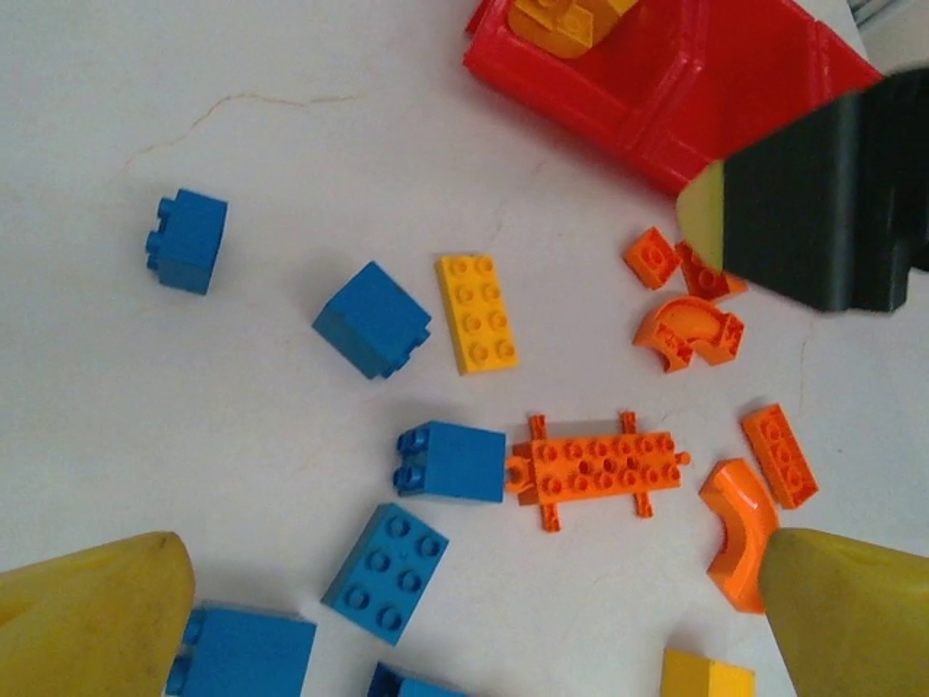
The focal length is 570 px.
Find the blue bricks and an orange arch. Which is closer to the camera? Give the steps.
Blue bricks: at (373, 320), depth ≈ 24.9 cm
Orange arch: at (738, 526), depth ≈ 33.7 cm
Compare the depths: 24.9 < 33.7
Answer: blue bricks
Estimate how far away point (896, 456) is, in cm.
45.4
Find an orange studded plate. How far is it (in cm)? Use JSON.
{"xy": [597, 468], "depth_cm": 29.7}
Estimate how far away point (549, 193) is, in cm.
36.3
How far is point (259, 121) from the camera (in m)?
0.286
